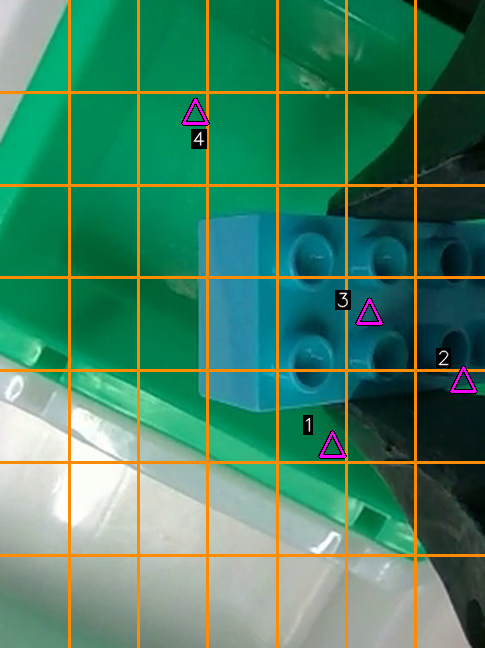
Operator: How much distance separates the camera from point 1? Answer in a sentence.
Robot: From the viewpoint of this photo, point 1 is 8.1 in away.
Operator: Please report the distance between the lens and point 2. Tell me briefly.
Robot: The z-distance from the camera to point 2 is 5.5 in.
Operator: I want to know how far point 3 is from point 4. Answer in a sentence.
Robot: The direct distance between point 3 and point 4 works out to 5.6 in.
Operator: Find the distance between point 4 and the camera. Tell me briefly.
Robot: Point 4 is at a depth of 9.6 in.
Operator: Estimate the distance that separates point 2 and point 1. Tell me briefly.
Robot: The 3D distance between point 2 and point 1 comes to 2.8 in.
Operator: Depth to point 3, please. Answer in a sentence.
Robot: The distance between the camera and point 3 comes out to 4.9 in.
